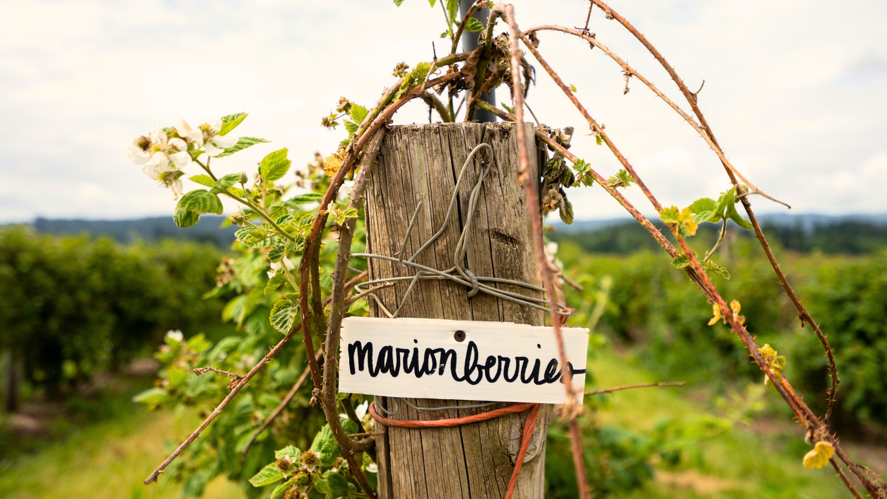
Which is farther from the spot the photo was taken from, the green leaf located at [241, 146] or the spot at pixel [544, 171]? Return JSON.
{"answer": "spot at pixel [544, 171]"}
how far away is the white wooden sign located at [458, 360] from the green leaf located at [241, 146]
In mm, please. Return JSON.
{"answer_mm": 235}
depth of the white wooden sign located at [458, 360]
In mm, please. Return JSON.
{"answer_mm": 441}
